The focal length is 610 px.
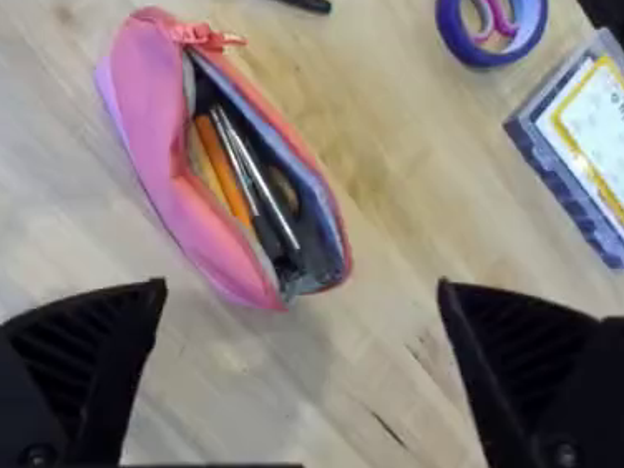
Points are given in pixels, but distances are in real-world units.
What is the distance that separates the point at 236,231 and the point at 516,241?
0.961 ft

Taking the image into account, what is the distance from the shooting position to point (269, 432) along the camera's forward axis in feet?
1.548

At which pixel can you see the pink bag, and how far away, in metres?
[175, 156], 0.370 metres

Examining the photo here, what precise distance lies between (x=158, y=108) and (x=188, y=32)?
0.164ft

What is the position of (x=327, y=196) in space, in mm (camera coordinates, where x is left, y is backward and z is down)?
(-10, -380, -23)

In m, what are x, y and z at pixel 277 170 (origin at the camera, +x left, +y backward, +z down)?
(0.025, -0.439, -0.046)

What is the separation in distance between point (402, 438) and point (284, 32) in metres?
0.351

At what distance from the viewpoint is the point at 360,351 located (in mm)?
503

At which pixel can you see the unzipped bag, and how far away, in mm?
(231, 156), 428 mm

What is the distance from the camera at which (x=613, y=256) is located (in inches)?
23.10

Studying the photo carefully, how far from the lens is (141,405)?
0.436m

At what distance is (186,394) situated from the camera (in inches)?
17.65

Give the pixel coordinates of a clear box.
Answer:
(604, 135)

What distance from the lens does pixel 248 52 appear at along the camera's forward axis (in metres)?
0.472

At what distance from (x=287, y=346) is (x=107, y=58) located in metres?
0.251

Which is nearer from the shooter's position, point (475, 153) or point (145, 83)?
point (145, 83)

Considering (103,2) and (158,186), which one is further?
(103,2)

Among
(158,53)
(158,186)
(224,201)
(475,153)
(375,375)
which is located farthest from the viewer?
(475,153)

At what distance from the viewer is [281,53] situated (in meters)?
0.483

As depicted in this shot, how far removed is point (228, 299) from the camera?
459 millimetres
